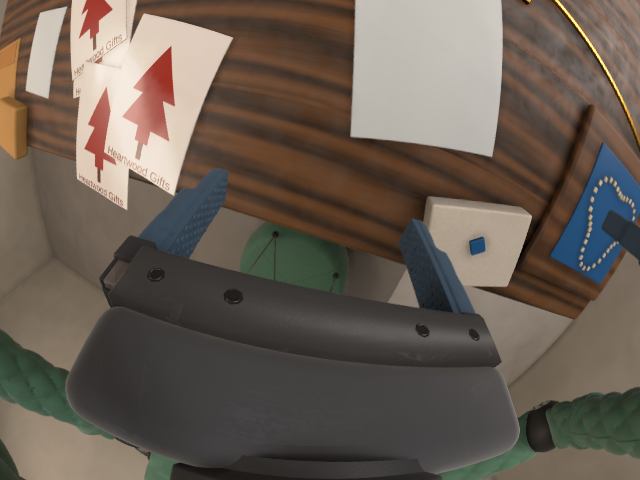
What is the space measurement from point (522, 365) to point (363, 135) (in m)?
2.39

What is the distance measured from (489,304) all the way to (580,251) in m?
1.19

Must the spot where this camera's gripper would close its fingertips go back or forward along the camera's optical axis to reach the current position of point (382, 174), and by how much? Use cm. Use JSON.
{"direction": "forward", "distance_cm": 21.9}

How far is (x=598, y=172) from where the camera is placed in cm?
26.0

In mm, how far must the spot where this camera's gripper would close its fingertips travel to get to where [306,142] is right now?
248

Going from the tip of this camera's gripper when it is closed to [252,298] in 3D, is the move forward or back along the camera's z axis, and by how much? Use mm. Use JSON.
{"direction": "back", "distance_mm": 92}

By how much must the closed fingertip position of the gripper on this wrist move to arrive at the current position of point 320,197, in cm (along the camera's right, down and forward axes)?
(0.1, -4.7, 25.1)

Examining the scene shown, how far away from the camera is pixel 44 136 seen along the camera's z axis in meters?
0.41

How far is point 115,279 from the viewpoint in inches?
2.36

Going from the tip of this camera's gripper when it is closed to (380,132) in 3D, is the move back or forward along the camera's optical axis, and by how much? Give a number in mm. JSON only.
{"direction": "forward", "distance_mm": 187}

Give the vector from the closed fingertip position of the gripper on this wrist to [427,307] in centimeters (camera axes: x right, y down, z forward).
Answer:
(5.1, 5.0, -3.8)

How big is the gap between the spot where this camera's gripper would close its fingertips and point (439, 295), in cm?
8.2

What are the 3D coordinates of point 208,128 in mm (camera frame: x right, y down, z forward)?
(-181, -181, 372)

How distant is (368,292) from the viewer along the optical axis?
1.41 metres

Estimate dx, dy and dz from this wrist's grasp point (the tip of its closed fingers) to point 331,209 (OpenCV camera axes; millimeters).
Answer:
(18, -29, 258)

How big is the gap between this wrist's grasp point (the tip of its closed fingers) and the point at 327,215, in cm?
26.5

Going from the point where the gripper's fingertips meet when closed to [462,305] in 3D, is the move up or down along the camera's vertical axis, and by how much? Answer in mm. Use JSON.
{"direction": "down", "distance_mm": 47}

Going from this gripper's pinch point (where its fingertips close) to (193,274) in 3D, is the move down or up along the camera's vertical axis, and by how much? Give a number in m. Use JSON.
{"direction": "down", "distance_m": 0.027}

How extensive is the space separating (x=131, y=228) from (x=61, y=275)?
5.186 feet

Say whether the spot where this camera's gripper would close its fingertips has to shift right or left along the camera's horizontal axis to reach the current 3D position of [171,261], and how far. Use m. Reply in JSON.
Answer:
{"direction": "left", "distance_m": 0.038}
